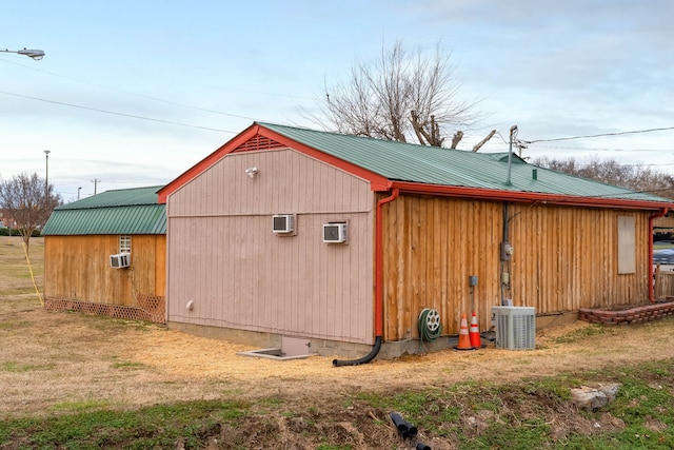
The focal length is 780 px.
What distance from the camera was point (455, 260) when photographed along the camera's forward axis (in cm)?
1329

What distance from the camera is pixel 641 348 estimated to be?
12977 millimetres

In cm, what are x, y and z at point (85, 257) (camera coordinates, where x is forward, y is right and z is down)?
(2042, -660, 86)

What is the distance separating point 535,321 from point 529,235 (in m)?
1.67

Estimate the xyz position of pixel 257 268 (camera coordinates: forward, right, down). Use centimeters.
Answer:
(1430, -146, 79)

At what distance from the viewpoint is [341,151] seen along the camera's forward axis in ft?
44.6

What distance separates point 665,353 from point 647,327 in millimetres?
3479

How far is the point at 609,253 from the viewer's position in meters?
17.1

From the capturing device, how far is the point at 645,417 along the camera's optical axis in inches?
376

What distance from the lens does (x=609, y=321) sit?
15727 mm

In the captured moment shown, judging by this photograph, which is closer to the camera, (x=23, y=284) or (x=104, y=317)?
(x=104, y=317)

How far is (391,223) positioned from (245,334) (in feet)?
13.1

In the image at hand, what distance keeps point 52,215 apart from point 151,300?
19.4 feet

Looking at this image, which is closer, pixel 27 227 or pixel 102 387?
pixel 102 387

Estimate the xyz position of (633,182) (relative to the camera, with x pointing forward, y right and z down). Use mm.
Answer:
(69312, 26439, -3757)

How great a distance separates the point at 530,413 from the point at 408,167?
18.7 ft

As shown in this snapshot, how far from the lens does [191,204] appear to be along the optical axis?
52.1 feet

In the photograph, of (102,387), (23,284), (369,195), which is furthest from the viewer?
(23,284)

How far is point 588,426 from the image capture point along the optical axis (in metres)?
9.16

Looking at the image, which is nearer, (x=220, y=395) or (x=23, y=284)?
(x=220, y=395)

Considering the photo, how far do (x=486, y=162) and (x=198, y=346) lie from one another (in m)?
7.90

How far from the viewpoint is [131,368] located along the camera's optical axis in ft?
39.1

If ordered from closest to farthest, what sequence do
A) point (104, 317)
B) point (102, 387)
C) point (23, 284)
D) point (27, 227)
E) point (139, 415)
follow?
point (139, 415) → point (102, 387) → point (104, 317) → point (23, 284) → point (27, 227)
